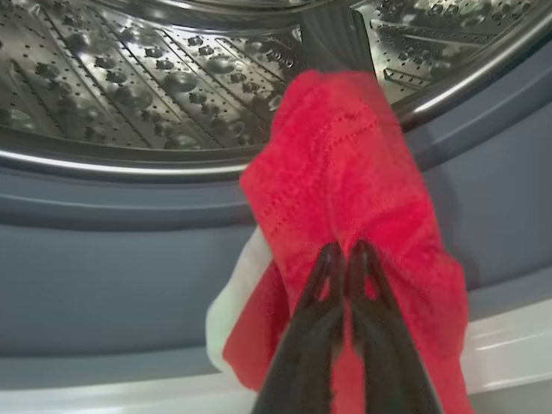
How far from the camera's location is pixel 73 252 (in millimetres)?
157

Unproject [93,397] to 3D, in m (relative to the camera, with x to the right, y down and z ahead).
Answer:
(-0.086, 0.092, 0.195)

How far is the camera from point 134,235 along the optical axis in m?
0.164

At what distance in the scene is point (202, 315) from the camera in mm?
146

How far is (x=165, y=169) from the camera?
184 millimetres

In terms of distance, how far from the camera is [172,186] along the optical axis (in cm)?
18.0

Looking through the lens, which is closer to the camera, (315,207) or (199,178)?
(315,207)

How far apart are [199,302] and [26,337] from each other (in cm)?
5.6

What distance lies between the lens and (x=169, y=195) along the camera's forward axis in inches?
6.98

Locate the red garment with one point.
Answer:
[340,170]

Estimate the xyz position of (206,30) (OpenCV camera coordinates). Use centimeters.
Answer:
(-6.4, -16.5, 35.3)

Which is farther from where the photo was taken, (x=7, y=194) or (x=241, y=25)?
(x=241, y=25)

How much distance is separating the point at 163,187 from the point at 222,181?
0.086 feet

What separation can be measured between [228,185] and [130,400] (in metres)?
0.119

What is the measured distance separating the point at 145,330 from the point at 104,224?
0.050 meters

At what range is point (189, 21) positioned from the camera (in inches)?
13.81

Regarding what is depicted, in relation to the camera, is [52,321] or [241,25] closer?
[52,321]

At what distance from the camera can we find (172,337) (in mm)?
143
